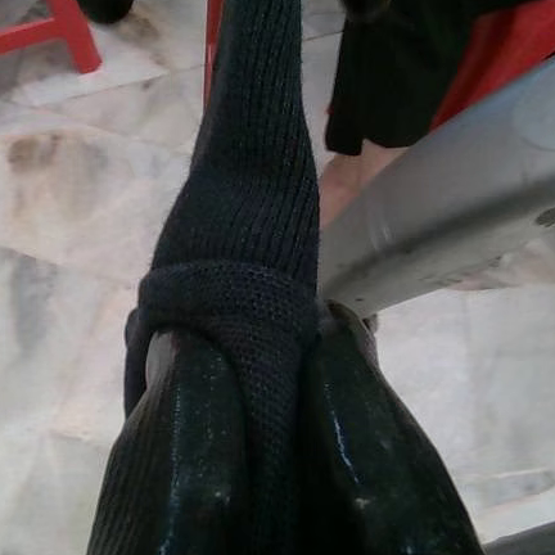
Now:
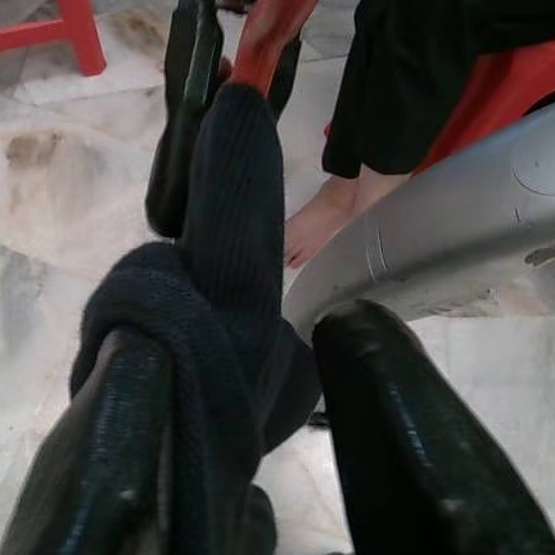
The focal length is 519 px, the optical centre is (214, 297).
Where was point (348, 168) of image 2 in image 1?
[350, 145]
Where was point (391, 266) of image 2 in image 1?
[397, 239]
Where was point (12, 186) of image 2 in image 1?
[16, 190]
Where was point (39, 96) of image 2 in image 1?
[36, 98]
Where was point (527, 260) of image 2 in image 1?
[538, 221]
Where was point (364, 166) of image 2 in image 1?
[366, 141]
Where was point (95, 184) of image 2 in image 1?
[99, 181]
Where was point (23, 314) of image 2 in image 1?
[36, 315]
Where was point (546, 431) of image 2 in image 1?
out of view
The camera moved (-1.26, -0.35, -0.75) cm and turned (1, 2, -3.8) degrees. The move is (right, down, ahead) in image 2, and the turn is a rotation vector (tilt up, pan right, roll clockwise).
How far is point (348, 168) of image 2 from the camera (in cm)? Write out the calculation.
Match in image 1: (350, 145)
Lens distortion: small
With the camera's turn undone = (350, 145) rotated by (-1, -2, 3.8) degrees = (340, 165)
Shift in x = 340 - 348 = -8 px, too small to triangulate
Depth ≈ 82.1 cm
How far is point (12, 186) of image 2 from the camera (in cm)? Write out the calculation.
Match in image 1: (16, 190)
Lens distortion: small
With the camera's turn undone = (16, 190) rotated by (-1, -2, 3.8) degrees = (3, 184)
Shift in x = 3 - 12 = -9 px, too small to triangulate
Depth ≈ 99.9 cm
